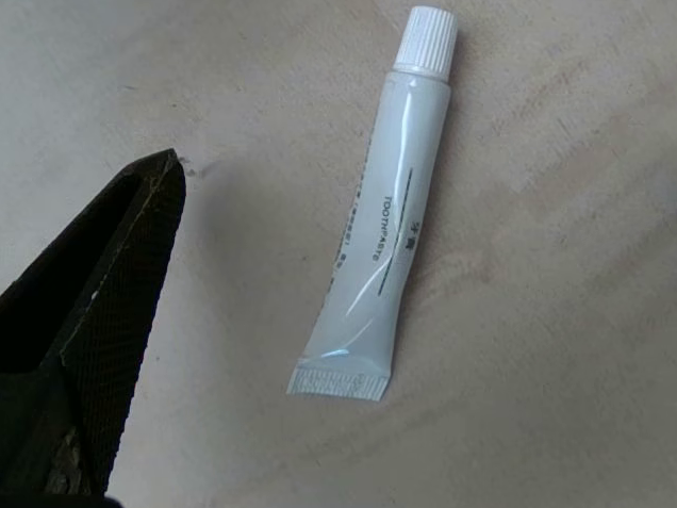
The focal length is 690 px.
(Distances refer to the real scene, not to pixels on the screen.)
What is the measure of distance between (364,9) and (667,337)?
83 millimetres

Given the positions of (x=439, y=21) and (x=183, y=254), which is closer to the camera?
(x=439, y=21)

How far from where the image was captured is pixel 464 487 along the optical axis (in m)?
0.132

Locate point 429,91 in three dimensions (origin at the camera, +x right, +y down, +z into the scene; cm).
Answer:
(1.6, -2.9, 11.8)

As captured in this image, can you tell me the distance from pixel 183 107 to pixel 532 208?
7.0 centimetres

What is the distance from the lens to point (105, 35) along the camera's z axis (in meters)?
0.135

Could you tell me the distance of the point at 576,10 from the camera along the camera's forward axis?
12.0 centimetres

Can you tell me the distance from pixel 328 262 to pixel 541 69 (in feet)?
0.176

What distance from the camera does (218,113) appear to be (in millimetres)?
133

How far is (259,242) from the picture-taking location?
13.4cm

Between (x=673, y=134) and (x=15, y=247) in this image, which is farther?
(x=15, y=247)

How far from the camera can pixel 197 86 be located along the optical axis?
0.436ft

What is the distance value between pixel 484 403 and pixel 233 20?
0.286 feet

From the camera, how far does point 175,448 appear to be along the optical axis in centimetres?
14.2

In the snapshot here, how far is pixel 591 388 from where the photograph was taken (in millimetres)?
126

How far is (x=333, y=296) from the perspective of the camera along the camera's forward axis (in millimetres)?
130

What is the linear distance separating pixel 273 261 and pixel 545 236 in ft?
0.170

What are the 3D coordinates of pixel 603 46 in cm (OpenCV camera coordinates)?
(4.8, -3.8, 12.0)

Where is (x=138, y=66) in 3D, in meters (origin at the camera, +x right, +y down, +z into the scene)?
(-0.039, -0.037, 0.135)

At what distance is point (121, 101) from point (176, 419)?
0.211 feet
